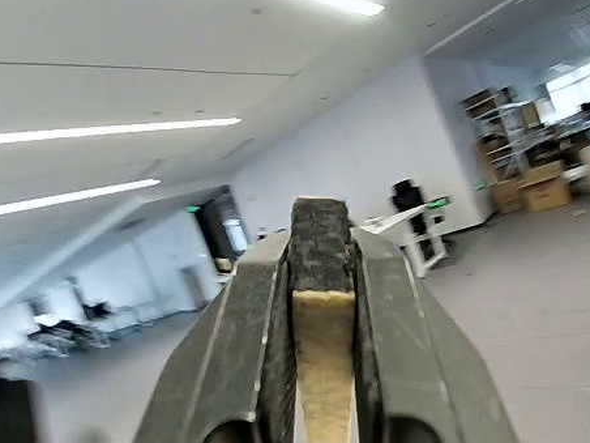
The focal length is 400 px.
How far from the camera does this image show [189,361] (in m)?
0.062

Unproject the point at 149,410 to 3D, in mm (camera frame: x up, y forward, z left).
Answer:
(-27, 58, 20)

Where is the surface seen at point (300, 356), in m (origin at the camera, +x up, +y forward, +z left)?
(-0.028, 0.084, -0.001)

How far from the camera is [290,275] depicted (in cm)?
8.1

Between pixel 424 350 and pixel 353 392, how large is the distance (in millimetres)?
34

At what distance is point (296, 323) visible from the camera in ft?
0.258

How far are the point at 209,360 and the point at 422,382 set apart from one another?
0.103ft

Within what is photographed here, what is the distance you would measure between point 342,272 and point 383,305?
0.015 m

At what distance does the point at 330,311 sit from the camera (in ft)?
0.250

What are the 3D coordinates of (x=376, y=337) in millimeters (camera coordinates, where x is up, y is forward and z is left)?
(-18, 61, -13)

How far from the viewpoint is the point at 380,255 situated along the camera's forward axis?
7.8 centimetres

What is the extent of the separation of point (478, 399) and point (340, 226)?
4.7 centimetres

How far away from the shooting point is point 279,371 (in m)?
0.067

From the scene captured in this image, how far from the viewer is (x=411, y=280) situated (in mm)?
71

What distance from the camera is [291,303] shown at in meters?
0.077

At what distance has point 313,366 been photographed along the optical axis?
85 millimetres
